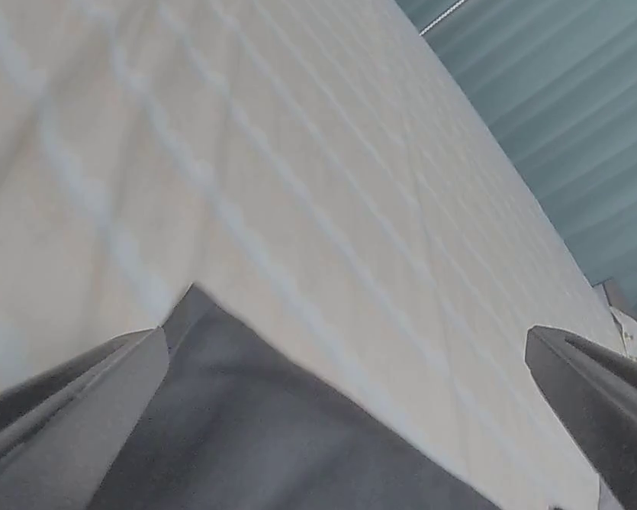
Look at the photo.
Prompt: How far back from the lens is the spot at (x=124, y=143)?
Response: Roughly 218 mm from the viewpoint.

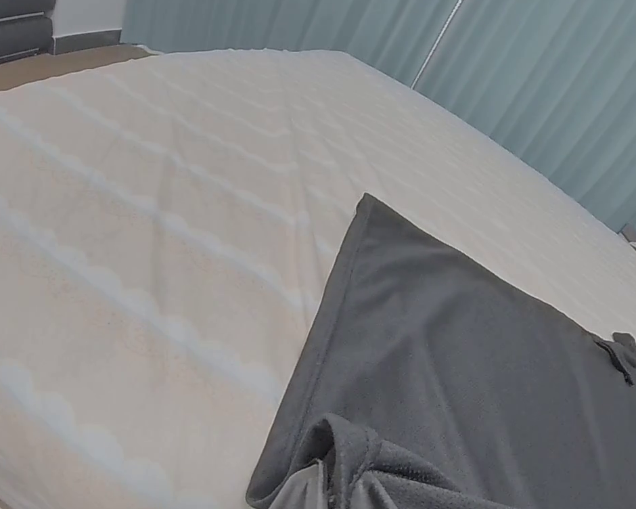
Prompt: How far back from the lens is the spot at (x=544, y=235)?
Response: Roughly 629 mm from the viewpoint.

